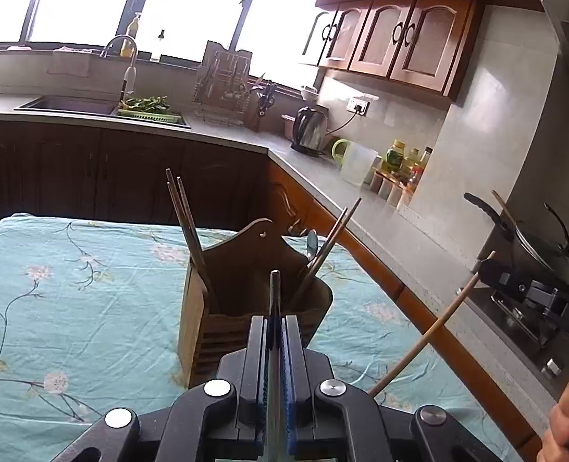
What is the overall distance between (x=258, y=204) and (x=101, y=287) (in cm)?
92.8

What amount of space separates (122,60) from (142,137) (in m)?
0.674

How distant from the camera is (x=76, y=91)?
4.517ft

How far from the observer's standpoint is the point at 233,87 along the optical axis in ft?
5.116

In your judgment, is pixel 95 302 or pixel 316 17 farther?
pixel 316 17

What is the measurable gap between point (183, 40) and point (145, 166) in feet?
2.848

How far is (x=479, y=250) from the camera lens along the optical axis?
3.100 ft

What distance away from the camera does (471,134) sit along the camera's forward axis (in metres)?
0.987

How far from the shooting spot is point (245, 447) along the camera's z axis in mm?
63

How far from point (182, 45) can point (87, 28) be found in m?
0.584

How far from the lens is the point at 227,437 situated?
0.063 m

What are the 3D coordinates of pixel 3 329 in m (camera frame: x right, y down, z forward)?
(-0.319, 0.114, 0.267)

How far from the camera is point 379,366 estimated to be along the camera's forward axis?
44.2 cm

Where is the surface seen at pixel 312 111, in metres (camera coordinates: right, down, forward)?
(0.136, -0.565, 1.511)

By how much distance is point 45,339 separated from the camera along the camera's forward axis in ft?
0.953

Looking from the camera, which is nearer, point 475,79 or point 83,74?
point 475,79

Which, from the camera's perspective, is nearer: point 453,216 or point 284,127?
point 453,216

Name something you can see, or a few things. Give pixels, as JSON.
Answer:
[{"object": "dark chopstick", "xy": [273, 304]}]
